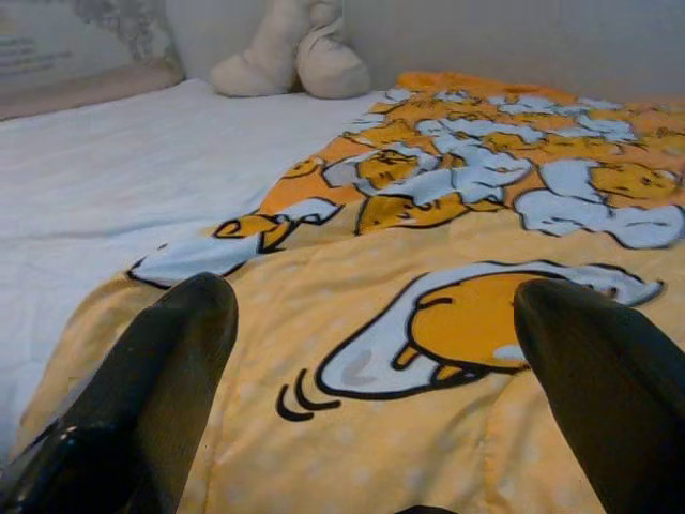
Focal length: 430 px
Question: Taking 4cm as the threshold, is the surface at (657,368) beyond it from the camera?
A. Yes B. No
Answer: A

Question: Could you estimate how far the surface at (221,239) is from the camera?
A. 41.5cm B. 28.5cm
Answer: A

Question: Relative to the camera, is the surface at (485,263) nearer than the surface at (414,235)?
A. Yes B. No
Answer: A

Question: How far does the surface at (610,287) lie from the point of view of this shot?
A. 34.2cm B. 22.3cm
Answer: A

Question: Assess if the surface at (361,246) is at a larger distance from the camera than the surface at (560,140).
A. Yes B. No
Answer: B

